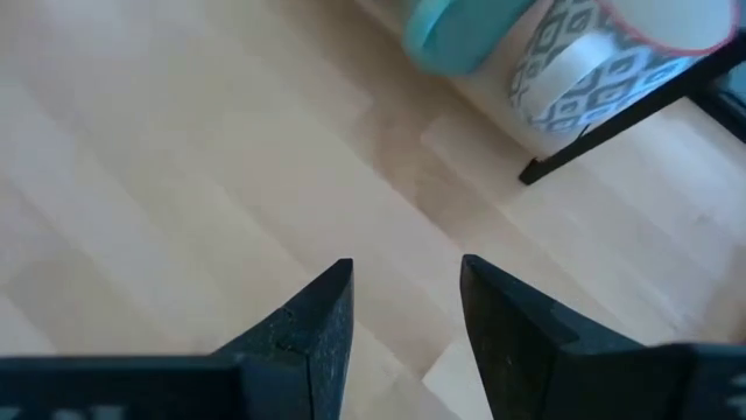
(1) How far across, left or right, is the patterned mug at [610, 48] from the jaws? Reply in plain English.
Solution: The lateral move that lines the hand up with the patterned mug at [610, 48] is 11.0 centimeters right.
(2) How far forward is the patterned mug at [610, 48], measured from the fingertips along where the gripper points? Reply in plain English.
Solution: Along the tool axis, the patterned mug at [610, 48] sits beyond the tool tip by 11.1 centimeters.
